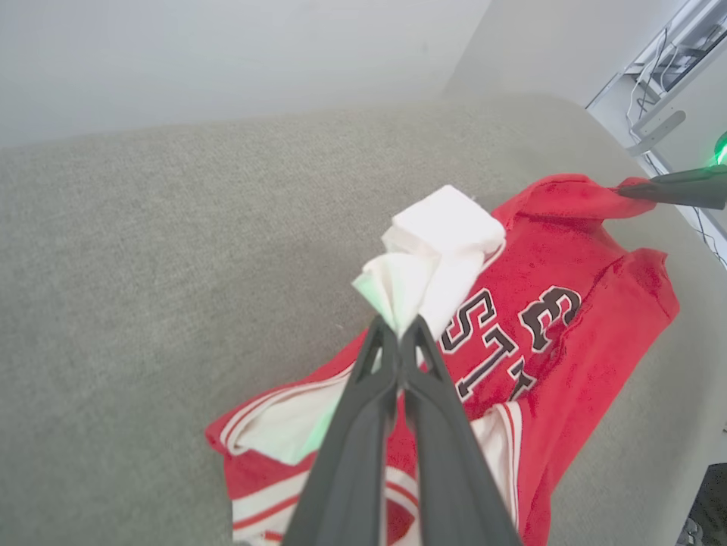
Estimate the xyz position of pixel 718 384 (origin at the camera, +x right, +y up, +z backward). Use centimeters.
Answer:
(40.1, -12.8, -37.0)

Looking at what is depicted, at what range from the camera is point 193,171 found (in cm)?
29.8

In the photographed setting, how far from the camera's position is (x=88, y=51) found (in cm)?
36.5

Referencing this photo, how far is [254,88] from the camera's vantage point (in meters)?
0.47

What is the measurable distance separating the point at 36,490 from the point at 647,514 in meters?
0.39

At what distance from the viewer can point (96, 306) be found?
226mm

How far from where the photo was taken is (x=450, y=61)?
570mm

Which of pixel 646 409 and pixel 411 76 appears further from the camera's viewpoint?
pixel 411 76

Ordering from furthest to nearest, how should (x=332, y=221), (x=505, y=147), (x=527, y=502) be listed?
1. (x=505, y=147)
2. (x=332, y=221)
3. (x=527, y=502)

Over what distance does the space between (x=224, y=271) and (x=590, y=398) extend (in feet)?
0.94

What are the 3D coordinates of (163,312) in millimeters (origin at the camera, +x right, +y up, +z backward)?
(-117, -23, -232)

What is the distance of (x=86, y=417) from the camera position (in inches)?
7.76

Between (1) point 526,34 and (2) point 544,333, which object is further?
(1) point 526,34

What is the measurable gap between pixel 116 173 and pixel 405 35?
1.332 ft

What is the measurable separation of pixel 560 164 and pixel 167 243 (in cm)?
46.9

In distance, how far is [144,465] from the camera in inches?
7.57

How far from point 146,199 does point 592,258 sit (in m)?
0.40

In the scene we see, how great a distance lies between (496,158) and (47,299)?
425mm

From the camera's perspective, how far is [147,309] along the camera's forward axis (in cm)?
23.1

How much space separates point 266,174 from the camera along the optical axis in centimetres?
31.4

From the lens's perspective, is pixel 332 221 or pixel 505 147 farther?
pixel 505 147

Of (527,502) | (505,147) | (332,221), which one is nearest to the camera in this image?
(527,502)

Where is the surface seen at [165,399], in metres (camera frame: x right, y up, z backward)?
(-0.103, -0.066, -0.209)
